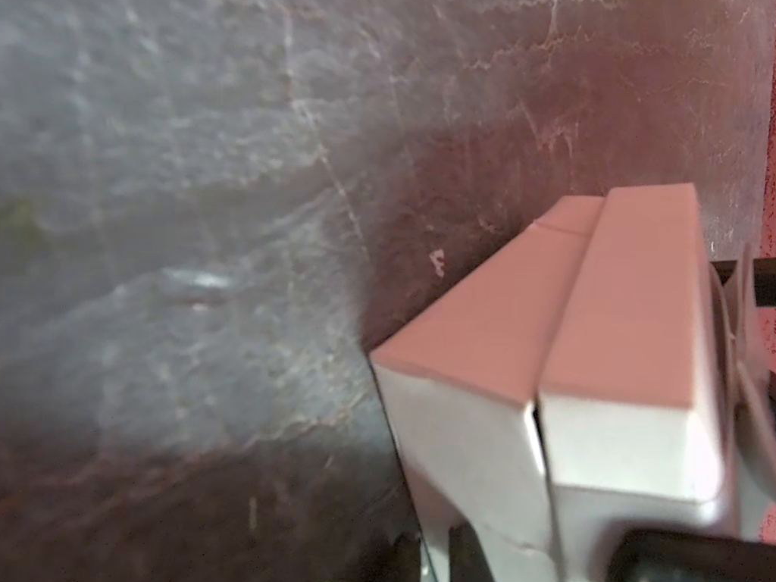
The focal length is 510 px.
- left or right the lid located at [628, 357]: right
